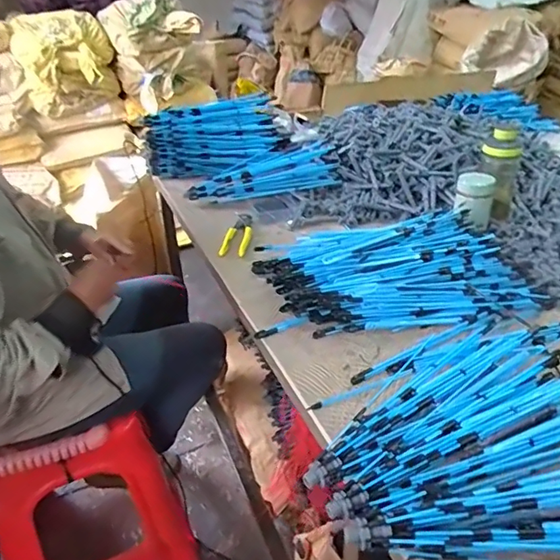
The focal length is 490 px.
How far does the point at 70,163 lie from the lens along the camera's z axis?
2148 millimetres

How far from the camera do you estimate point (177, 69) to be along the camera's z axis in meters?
2.091

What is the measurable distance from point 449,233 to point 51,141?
5.911ft

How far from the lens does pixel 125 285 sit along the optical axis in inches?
44.72

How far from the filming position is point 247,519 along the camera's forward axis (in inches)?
49.24

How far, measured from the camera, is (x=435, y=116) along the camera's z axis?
1192 mm

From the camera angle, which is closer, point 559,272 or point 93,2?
point 559,272

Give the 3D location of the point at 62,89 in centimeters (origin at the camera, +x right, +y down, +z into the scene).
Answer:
(-86.5, -75.9, 191.9)

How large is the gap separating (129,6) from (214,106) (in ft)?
3.367

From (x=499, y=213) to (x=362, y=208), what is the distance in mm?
264

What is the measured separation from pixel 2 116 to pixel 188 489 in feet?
5.110

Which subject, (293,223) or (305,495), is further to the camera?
(305,495)

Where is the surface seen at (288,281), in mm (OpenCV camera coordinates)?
(13, 2, 740)

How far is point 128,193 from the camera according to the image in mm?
1373

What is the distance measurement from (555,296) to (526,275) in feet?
0.202

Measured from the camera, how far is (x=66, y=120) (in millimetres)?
2008

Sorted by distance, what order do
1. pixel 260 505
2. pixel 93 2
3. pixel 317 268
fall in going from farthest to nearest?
1. pixel 93 2
2. pixel 260 505
3. pixel 317 268

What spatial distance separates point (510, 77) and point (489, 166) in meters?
1.670

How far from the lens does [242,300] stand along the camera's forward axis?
0.781 meters

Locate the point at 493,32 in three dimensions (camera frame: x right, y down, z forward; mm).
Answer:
(1081, -1255, 2465)

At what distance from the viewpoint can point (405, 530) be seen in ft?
1.349

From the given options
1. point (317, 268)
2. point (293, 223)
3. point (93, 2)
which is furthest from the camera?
point (93, 2)

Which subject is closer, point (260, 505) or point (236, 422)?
point (260, 505)
